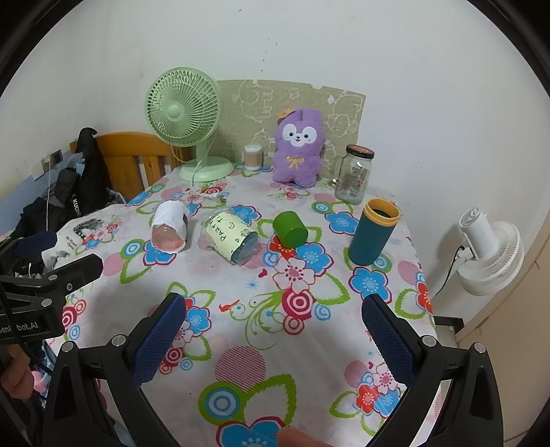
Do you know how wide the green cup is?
4.9 centimeters
